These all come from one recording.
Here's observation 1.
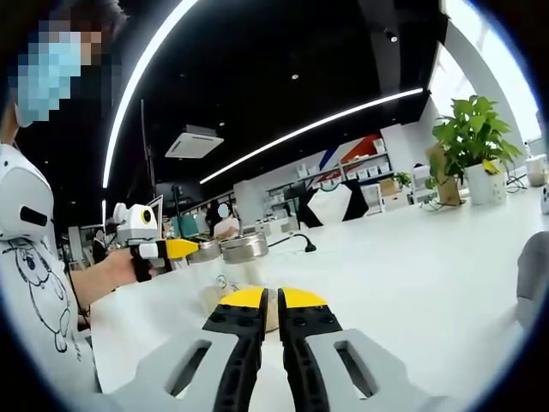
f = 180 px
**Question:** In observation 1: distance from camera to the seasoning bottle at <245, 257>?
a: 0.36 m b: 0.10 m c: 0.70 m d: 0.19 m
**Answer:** d

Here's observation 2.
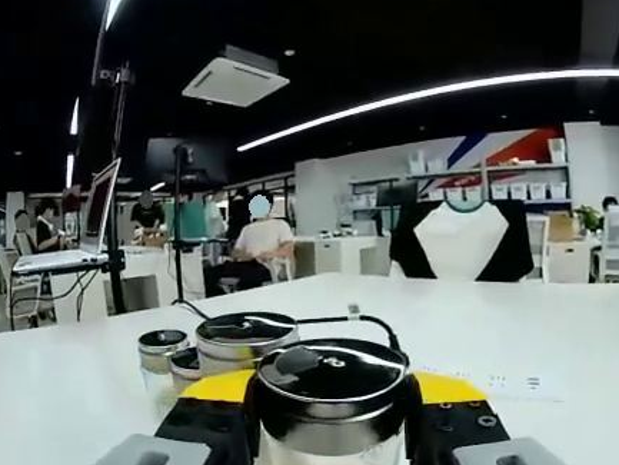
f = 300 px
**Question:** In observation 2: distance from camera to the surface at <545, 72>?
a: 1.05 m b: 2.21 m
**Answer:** b

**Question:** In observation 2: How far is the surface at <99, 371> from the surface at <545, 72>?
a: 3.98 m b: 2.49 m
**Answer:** a

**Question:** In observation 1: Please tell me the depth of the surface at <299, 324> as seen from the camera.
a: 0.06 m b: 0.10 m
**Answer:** a

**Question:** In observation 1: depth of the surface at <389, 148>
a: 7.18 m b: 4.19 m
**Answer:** b

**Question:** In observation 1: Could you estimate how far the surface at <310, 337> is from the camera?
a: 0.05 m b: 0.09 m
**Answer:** a

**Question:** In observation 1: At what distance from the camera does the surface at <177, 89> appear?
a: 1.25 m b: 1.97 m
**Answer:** b

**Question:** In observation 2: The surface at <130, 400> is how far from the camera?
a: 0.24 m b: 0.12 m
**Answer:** a

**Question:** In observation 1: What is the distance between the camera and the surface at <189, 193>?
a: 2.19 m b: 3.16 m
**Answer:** a

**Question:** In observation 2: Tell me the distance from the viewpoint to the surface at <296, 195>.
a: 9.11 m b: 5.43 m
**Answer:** b

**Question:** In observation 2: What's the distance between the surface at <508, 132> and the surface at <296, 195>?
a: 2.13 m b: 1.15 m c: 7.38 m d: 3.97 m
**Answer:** d

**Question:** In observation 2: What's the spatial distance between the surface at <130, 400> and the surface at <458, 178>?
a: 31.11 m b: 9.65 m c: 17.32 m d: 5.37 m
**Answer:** d

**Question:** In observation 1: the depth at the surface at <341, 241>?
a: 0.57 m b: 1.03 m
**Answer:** a

